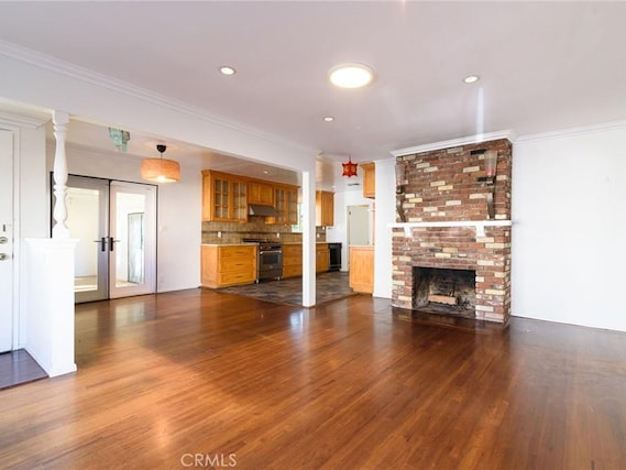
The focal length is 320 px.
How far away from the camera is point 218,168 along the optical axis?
6743mm

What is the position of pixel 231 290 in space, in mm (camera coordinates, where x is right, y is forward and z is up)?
(-1655, 6629, -1129)

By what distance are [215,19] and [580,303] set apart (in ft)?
16.4

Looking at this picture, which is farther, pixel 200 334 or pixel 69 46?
pixel 200 334

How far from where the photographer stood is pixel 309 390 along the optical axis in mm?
2393

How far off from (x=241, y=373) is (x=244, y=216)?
5.14 meters

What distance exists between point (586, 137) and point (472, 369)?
3.39 meters

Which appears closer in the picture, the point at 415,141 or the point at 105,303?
the point at 415,141

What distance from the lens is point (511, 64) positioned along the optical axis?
2440mm

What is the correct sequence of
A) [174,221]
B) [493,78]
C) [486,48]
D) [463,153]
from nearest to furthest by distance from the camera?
[486,48] < [493,78] < [463,153] < [174,221]

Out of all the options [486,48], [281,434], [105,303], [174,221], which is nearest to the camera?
[281,434]

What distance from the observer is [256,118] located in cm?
372

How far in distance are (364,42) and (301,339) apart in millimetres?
2846

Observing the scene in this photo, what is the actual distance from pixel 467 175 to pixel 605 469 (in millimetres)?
3541

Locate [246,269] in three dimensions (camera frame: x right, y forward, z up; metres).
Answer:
(-1.47, 7.28, -0.77)

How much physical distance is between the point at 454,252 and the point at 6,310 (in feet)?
17.1

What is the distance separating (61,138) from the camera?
2755 millimetres

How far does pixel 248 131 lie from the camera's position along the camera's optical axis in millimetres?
4061

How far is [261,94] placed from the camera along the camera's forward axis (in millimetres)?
3084

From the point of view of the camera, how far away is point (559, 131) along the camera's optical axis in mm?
4001

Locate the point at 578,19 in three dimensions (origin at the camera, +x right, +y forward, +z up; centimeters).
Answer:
(165, 192, 134)

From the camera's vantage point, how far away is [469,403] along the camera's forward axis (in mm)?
2162

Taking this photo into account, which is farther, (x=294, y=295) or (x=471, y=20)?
(x=294, y=295)
